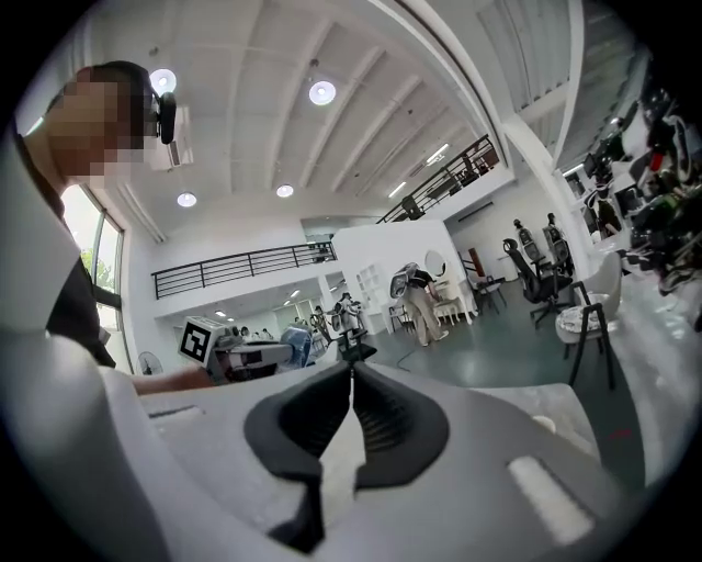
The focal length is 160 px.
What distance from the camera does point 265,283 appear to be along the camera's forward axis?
191.74 inches

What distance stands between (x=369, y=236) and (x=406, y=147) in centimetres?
469.9

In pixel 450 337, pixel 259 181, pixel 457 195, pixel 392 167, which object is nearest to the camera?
pixel 450 337

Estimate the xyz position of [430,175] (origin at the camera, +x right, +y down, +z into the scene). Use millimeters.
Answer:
(3766, -4994, 6655)

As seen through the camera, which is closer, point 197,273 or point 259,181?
point 197,273

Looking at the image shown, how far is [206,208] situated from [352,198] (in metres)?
6.29

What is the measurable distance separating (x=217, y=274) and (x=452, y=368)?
20.044 feet

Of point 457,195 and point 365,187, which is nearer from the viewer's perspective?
point 457,195

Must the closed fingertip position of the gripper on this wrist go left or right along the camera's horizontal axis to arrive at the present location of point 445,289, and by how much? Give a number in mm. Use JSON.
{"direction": "right", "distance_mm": 1846}

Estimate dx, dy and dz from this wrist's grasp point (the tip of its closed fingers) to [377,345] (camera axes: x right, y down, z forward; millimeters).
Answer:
(624, 1454, 3554)

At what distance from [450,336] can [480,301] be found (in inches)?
55.76

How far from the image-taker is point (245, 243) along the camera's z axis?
501.5 cm

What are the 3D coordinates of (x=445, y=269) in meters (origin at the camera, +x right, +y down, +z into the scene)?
(1.942, -0.219, 3.125)

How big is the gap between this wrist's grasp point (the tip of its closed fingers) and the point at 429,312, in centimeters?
290.9

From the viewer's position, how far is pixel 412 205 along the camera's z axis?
17.087 ft

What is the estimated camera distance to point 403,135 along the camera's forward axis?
5.01m

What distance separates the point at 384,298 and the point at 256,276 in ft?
12.94

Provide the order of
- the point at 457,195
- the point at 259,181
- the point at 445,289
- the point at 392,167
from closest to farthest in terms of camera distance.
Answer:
the point at 445,289 < the point at 457,195 < the point at 259,181 < the point at 392,167

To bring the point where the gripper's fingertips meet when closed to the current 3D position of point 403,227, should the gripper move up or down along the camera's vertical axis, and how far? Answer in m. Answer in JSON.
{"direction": "up", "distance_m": 1.310}

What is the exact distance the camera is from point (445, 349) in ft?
7.18

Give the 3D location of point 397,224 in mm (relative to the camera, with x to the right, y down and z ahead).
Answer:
(1138, -1366, 3866)

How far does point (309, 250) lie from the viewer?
6.15m

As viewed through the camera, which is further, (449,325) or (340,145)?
(340,145)

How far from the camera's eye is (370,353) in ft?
6.79

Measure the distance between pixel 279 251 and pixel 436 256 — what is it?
15.966 ft

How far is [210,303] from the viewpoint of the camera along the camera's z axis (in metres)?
3.99

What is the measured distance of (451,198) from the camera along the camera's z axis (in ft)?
12.87
